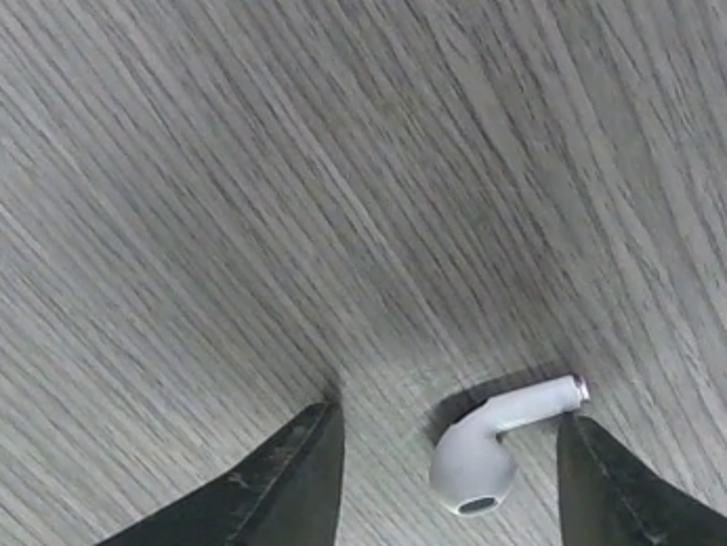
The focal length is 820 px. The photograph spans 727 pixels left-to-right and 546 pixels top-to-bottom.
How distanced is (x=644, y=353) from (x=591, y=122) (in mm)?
44

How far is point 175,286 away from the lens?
141 millimetres

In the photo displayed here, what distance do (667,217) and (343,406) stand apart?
2.59 inches

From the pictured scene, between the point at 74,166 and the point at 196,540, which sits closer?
the point at 196,540

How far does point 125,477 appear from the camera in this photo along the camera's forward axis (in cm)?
15.8

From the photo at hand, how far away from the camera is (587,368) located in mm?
145

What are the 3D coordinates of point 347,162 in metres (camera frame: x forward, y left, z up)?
(0.131, 0.002, 0.017)

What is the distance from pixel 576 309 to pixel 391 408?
38 mm

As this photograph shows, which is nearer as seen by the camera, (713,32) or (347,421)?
(713,32)

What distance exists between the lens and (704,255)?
135 mm

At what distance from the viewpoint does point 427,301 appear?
5.54 inches

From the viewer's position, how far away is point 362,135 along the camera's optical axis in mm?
129

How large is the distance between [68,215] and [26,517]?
0.212ft

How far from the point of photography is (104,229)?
13.8 cm

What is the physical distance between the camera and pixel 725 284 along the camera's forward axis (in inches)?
5.41

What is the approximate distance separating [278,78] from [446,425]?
0.068 metres

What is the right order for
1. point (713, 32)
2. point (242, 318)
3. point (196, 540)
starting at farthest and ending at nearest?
point (242, 318), point (713, 32), point (196, 540)

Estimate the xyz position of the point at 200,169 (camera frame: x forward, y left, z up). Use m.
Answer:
(0.133, 0.025, 0.016)

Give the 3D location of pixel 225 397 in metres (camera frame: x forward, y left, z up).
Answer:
(0.150, 0.024, -0.023)

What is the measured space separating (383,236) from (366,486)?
0.052 metres

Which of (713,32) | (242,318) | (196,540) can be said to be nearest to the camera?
(196,540)

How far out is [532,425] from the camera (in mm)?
151
